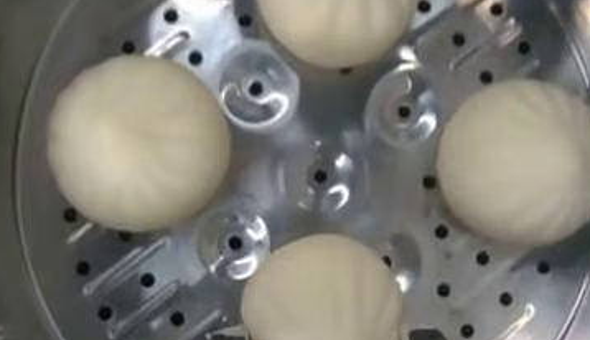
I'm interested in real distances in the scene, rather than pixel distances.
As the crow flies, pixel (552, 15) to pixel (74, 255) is 24.7 cm.
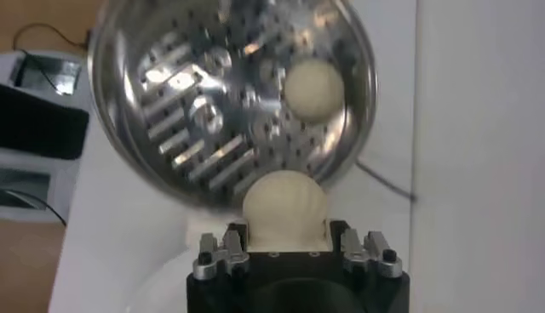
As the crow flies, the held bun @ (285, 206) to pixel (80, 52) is 136.3 cm.
